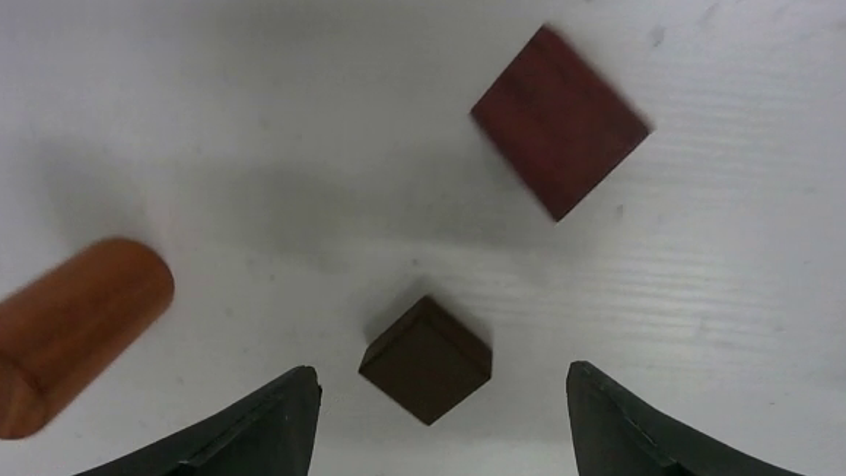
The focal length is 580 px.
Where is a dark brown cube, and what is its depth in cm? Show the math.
Position in the image: (426, 361)
Edge pixels: (395, 401), (463, 322)
Size in the image = √((463 - 395)² + (401 - 322)²) = 104 px
Actual size ≈ 3.3 cm
Depth = focal length · actual size / size in the image = 580 · 3.3 / 104 = 18.4 cm
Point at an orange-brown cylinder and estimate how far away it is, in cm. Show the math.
Position in the image: (73, 330)
Edge pixels: (22, 289), (101, 373)
Size in the image = √((101 - 22)² + (373 - 289)²) = 115 px
Actual size ≈ 2.8 cm
Depth = focal length · actual size / size in the image = 580 · 2.8 / 115 = 14.1 cm
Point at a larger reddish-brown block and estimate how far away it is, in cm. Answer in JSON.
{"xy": [560, 121], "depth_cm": 13.5}
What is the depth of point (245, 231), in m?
0.170
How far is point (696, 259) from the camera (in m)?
0.165
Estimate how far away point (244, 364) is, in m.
0.194
